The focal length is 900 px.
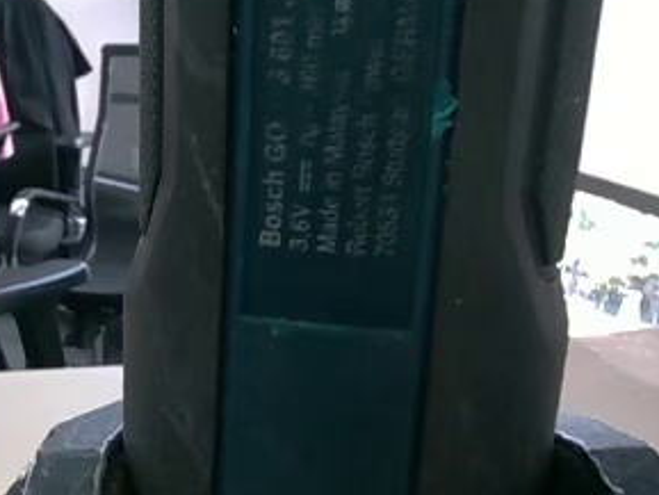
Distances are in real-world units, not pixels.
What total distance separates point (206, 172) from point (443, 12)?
1.9 centimetres

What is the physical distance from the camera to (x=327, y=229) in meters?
0.063

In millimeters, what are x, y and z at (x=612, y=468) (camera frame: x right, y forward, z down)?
(23, 73, 18)

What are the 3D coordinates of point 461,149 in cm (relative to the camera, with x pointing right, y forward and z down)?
(0.9, 6.3, -0.7)

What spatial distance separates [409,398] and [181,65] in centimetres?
2.9

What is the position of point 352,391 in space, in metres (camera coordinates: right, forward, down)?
(0.002, 0.065, 0.010)

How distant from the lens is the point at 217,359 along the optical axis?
0.217ft

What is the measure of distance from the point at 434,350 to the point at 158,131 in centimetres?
2.6

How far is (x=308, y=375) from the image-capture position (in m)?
0.065

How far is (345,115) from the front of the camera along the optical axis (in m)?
0.062

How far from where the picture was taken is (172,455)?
2.73 inches

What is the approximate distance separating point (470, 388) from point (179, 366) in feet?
0.071

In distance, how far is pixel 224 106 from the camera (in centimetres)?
6.3

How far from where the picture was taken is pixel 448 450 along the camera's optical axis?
6.7cm

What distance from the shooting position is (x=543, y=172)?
6.6 centimetres

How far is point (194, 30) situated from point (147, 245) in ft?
0.054

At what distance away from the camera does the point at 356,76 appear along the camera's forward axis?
0.062 meters
